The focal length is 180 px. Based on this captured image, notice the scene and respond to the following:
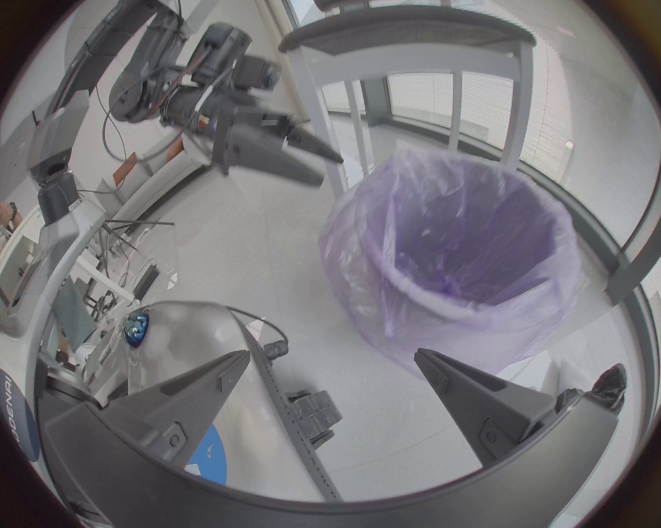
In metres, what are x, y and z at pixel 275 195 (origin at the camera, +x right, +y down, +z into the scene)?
(-0.245, -0.315, 0.754)

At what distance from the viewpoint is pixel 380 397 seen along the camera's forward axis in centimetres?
25.3

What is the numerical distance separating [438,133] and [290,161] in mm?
965

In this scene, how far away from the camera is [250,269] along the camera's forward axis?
51.1cm

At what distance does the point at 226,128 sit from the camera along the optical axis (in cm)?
9.2

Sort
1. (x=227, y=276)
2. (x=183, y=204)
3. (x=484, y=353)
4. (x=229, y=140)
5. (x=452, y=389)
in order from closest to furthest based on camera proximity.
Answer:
(x=452, y=389), (x=229, y=140), (x=484, y=353), (x=227, y=276), (x=183, y=204)

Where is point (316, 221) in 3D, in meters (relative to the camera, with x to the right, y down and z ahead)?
(-0.041, -0.137, 0.553)

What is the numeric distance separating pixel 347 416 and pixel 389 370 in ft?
0.354

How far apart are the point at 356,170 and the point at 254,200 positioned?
0.489m

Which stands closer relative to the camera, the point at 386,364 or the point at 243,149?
the point at 243,149

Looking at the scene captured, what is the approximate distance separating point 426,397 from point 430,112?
118.6 cm

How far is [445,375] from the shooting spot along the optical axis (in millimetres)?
61

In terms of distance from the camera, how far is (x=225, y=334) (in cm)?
15.4

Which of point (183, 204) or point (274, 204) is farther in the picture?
point (183, 204)

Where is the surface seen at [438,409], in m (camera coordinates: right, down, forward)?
(0.179, 0.240, 0.214)

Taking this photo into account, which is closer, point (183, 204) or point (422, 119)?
point (422, 119)

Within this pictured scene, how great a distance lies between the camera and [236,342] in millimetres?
153

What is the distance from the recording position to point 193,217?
96.4 cm

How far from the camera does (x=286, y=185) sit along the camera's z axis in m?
0.773

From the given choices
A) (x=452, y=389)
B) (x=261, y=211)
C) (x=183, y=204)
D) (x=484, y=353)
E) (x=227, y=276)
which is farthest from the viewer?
(x=183, y=204)

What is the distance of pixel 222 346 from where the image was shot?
0.145m

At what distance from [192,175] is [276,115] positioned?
97.88 inches

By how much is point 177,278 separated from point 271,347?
27.35 inches
